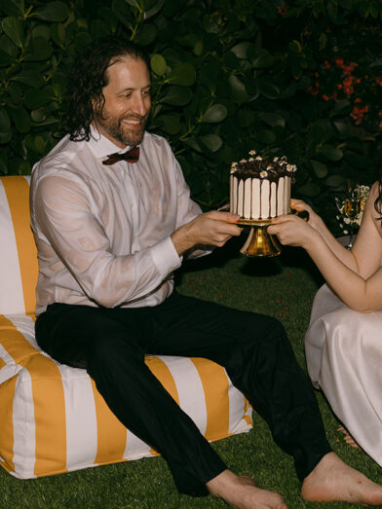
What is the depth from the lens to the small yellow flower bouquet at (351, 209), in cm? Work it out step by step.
Edge pixels: (359, 184), (345, 234)
Actual span across the view ≈ 27.0 cm
Span in the image = √((359 - 345)² + (234 - 184)²) = 52 px
Focal length ≈ 790 px
Depth = focal length × actual span / span in the image = 790 × 27.0 / 52 = 410.2 cm
